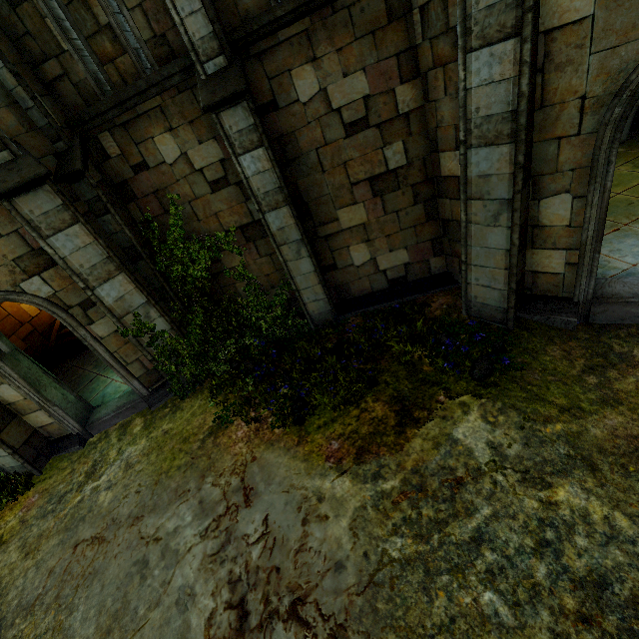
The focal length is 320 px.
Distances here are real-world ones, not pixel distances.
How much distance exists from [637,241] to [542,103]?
432cm

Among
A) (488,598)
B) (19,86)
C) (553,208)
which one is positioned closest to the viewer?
(488,598)

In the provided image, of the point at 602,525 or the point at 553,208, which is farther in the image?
the point at 553,208

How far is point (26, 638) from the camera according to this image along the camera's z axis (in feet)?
16.0

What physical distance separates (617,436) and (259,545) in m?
5.19

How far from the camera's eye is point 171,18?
546 cm

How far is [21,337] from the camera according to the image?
40.5ft

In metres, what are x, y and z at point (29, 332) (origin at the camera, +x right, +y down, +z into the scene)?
(-11.52, 0.54, 12.69)

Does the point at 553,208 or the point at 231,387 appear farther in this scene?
the point at 231,387

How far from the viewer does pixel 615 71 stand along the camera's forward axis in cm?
391

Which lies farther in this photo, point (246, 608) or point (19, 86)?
point (19, 86)

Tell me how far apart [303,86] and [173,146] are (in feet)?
9.45

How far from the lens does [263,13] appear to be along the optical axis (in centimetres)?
523

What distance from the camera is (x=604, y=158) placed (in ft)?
14.4

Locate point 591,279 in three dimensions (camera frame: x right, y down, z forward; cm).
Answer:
(458, -68, 538)

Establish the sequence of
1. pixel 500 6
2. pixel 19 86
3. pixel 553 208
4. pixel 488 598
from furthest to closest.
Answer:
pixel 19 86, pixel 553 208, pixel 500 6, pixel 488 598

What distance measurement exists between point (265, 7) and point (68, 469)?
10.5m

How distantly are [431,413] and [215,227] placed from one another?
239 inches

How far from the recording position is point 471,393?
5281mm

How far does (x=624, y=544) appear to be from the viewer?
3471 millimetres

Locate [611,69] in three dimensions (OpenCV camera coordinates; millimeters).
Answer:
(3583, -3069, 3920)

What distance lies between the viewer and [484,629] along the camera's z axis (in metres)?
3.28

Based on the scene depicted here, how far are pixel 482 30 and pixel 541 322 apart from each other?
4.79 meters
